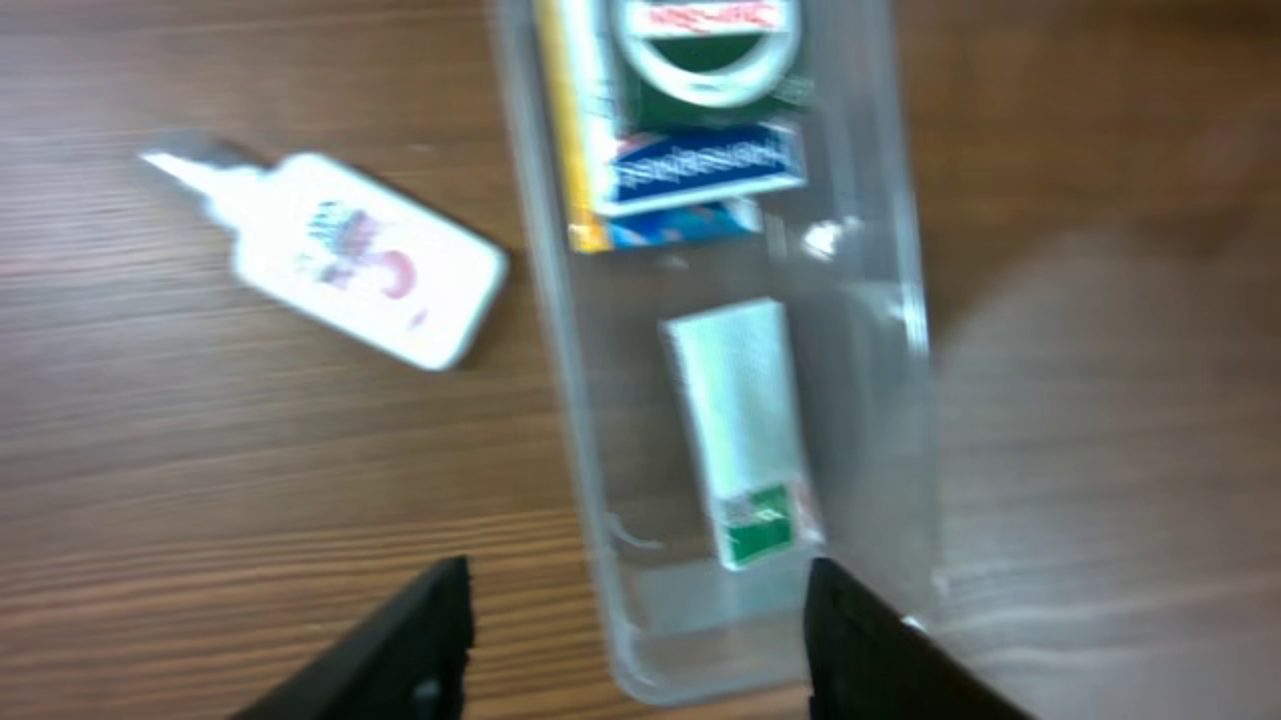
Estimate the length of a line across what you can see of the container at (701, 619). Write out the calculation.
True span ≈ 19.3 cm
Endpoints: (557, 356), (923, 311)
Apparent span = √((923 - 557)² + (356 - 311)²) = 369 px
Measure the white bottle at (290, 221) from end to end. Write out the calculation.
True span ≈ 15.7 cm
Endpoints: (149, 151), (482, 318)
Apparent span = √((482 - 149)² + (318 - 151)²) = 373 px
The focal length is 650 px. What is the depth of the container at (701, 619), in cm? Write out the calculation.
Depth = focal length · true span / apparent span = 650 · 19.3 / 369 = 34.0 cm
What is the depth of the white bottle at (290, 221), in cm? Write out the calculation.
Depth = focal length · true span / apparent span = 650 · 15.7 / 373 = 27.4 cm
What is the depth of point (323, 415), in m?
0.30
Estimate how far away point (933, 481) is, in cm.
35.2
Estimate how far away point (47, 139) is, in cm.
27.0
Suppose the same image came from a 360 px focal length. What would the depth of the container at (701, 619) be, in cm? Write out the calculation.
Depth = focal length · true span / apparent span = 360 · 19.3 / 369 = 18.8 cm
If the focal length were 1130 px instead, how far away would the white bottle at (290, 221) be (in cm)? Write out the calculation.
Depth = focal length · true span / apparent span = 1130 · 15.7 / 373 = 47.6 cm
